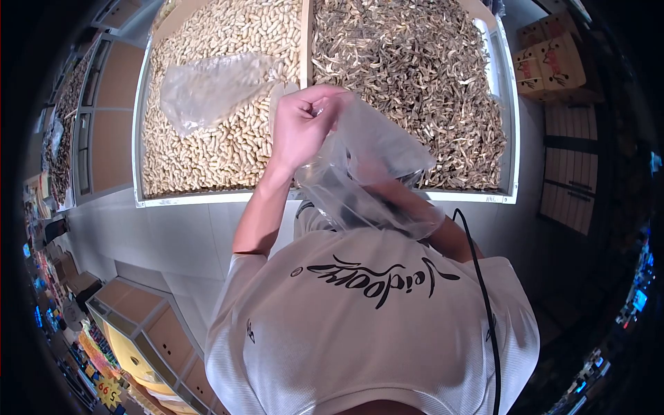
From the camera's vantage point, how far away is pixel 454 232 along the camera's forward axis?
1.400 ft

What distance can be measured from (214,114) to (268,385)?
0.603 metres

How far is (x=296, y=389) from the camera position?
0.136 meters

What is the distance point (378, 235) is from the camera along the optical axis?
0.365 meters

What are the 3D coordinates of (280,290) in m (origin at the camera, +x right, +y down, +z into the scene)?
(-0.078, 0.085, 0.243)

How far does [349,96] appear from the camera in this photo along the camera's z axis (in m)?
0.205

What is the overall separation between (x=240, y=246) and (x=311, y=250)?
0.136m

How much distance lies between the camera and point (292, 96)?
7.46 inches

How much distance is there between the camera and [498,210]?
180.8 centimetres

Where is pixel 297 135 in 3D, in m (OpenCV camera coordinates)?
(-0.050, -0.091, 0.209)

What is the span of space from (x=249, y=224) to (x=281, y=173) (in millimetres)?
122

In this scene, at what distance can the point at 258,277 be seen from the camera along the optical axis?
0.279 metres

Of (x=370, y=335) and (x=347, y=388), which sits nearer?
(x=347, y=388)

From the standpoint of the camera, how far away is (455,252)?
41.3 cm

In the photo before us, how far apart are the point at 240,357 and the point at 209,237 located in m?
1.891

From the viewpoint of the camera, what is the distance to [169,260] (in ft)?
5.959

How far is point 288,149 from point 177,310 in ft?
10.929

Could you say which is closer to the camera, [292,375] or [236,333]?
[292,375]

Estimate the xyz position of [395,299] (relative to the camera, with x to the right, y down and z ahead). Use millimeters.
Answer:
(56, 85, 217)

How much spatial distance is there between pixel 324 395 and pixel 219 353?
13.0 cm

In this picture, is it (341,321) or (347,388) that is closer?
(347,388)
